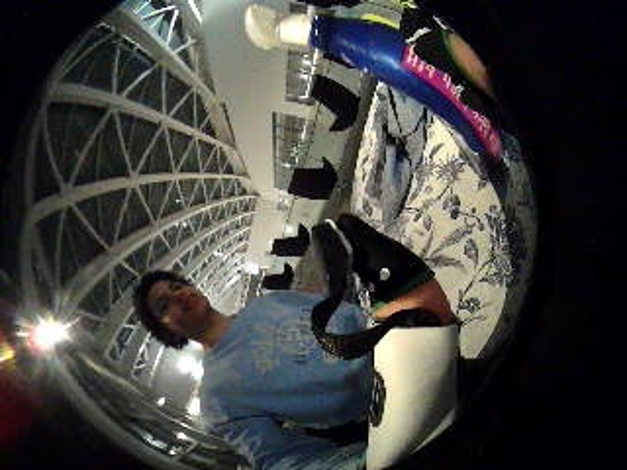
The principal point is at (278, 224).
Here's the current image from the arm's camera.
Query: What's the distance from my viewpoint to the spot at pixel (x=261, y=341)?
Result: About 12.2 in.
Query: How far is the spot at pixel (x=396, y=181) from where the picture was taken?
Result: About 8.5 in.
Query: Does the spot at pixel (x=377, y=181) fall at a range of less than 7 in from the camera?
Result: No.
Query: Give me the range from the camera to the spot at pixel (x=320, y=173).
Result: About 92.8 in.
Query: Of the spot at pixel (x=302, y=175) and the spot at pixel (x=169, y=308), is the latter farther from the camera?
Result: No.
Query: Depth estimate for the spot at pixel (x=279, y=253), please.
Result: About 134.1 in.
